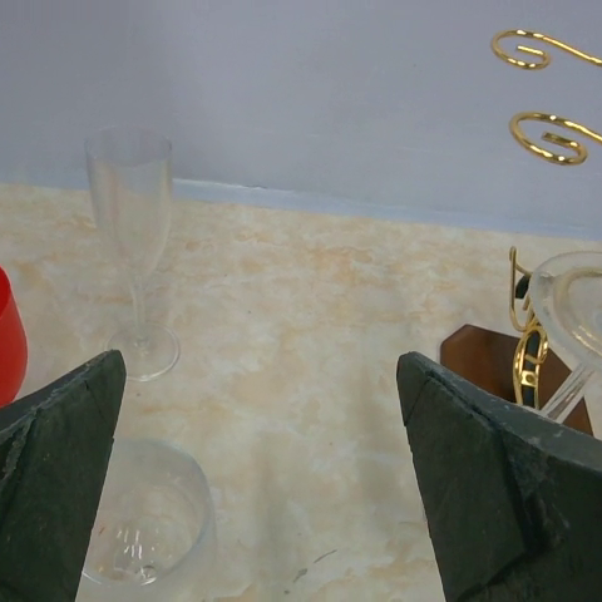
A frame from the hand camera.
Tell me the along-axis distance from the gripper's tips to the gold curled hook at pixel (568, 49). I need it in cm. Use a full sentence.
The remaining forward travel before the fingers are even with the gold curled hook at pixel (568, 49) is 28.9 centimetres.
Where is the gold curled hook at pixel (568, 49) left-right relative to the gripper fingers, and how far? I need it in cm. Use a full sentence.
The TCP must translate sideways to align with the gold curled hook at pixel (568, 49), by 22.2 centimetres to the right.
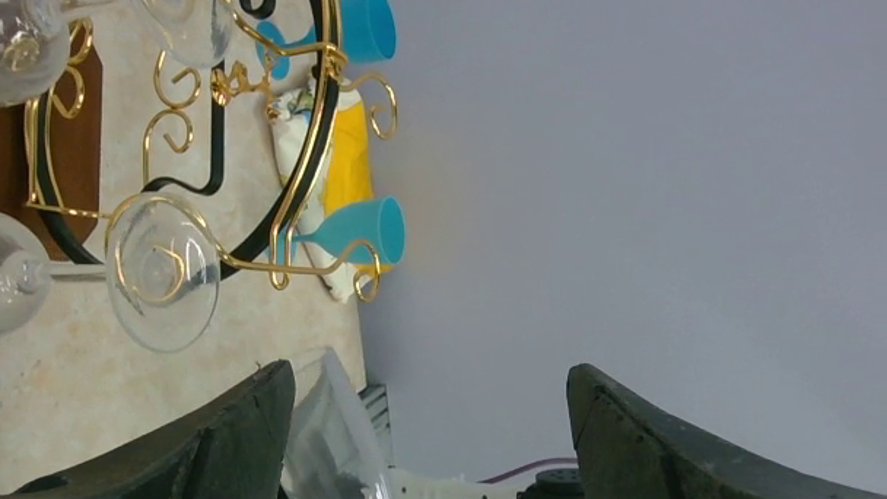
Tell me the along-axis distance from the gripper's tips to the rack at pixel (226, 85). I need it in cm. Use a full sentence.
The remaining forward travel before the fingers are even with the rack at pixel (226, 85) is 25.8 centimetres.
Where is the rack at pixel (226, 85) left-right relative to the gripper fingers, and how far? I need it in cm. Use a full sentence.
The TCP must translate sideways to align with the rack at pixel (226, 85), by 13.3 centimetres to the left.
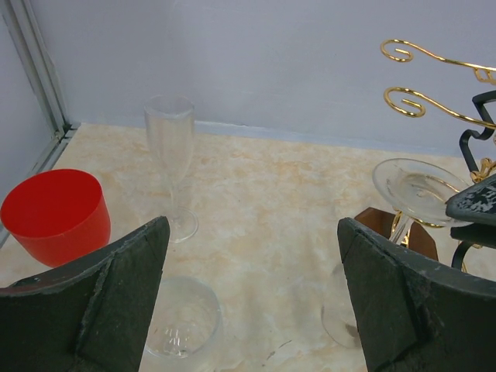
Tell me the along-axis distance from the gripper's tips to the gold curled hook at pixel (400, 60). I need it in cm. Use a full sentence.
The remaining forward travel before the fingers are even with the gold curled hook at pixel (400, 60) is 27.0 centimetres.
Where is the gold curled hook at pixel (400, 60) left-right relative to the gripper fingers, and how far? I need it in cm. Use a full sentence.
The TCP must translate sideways to align with the gold curled hook at pixel (400, 60), by 17.5 centimetres to the right.
